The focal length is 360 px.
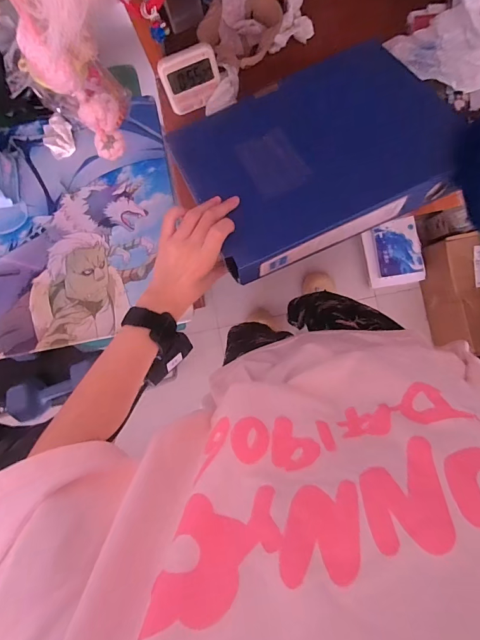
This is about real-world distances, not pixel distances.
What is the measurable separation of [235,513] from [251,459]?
4.4cm

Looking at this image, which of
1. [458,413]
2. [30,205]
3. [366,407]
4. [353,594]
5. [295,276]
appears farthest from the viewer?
[295,276]

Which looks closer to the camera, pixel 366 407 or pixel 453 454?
pixel 453 454

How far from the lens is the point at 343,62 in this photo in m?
0.49

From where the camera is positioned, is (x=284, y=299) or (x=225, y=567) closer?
(x=225, y=567)

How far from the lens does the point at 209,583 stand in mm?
189

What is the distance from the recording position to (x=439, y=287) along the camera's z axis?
3.977 feet

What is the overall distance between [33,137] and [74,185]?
0.410ft

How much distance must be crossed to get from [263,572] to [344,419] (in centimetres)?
13.8

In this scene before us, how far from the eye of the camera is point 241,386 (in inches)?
13.52

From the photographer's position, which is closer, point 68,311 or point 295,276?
point 68,311

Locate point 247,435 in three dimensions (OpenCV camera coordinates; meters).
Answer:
(0.006, 0.085, 0.278)

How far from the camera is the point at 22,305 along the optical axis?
0.62 metres

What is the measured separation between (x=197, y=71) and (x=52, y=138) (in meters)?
0.29

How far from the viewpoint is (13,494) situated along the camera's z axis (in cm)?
28.3

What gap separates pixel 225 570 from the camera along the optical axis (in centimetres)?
19.4

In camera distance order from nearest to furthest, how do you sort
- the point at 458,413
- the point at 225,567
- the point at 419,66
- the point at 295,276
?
1. the point at 225,567
2. the point at 458,413
3. the point at 419,66
4. the point at 295,276

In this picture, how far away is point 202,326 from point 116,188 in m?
0.83

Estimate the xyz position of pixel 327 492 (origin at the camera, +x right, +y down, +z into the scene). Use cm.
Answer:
(5.1, 9.9, 22.1)

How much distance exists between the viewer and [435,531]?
0.18 meters

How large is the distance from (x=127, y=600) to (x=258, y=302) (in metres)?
1.21

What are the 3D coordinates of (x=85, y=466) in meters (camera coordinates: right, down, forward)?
(-0.132, 0.124, 0.320)

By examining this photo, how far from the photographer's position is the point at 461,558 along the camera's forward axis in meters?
0.17
